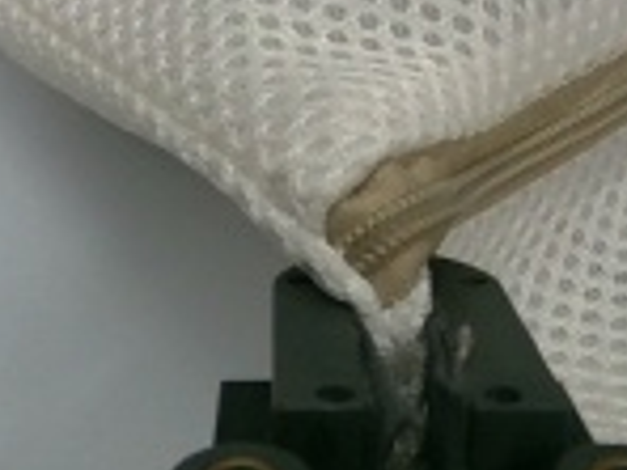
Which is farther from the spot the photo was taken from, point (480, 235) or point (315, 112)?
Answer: point (480, 235)
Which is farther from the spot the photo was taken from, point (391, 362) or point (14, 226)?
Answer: point (14, 226)
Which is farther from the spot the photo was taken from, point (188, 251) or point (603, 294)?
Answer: point (188, 251)
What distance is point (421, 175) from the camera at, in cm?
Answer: around 11.1 cm
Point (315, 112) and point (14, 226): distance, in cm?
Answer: around 9.0 cm
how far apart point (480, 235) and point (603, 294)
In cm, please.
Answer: around 1.9 cm
